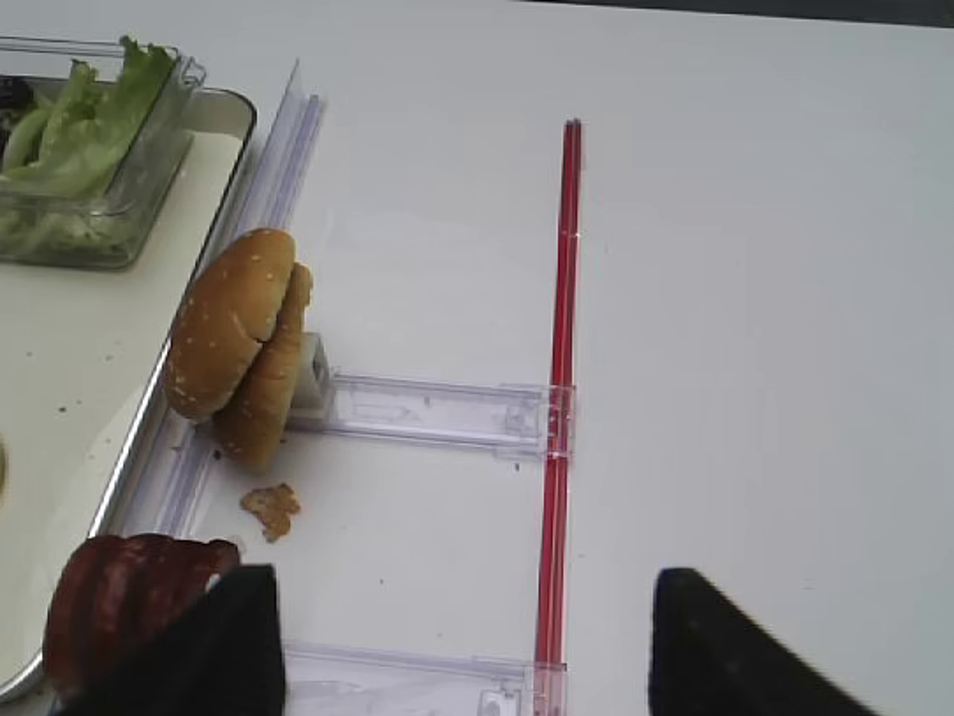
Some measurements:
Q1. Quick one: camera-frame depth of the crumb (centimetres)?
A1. 37.3 centimeters

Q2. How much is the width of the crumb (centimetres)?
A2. 2.0 centimeters

